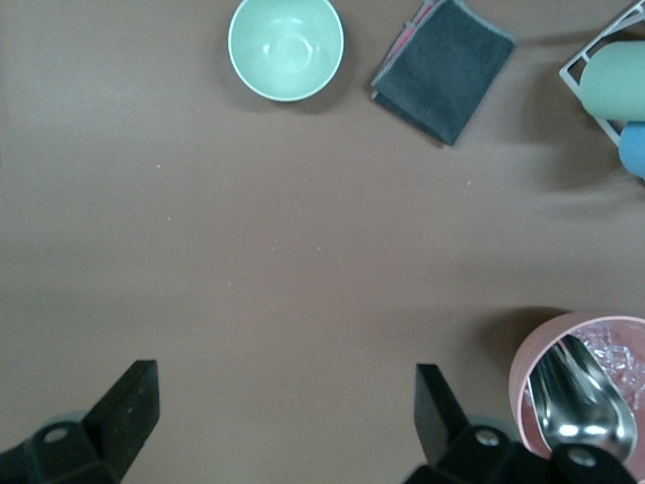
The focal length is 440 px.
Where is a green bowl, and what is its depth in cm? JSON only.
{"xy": [287, 41], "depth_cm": 49.4}
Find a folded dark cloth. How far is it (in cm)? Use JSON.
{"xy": [444, 51], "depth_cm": 49.2}
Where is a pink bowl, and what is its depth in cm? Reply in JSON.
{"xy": [642, 339], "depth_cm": 50.1}
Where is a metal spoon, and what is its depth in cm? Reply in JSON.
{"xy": [582, 403], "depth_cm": 48.6}
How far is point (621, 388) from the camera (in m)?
0.52
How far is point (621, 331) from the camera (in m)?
0.51
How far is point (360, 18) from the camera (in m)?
0.50
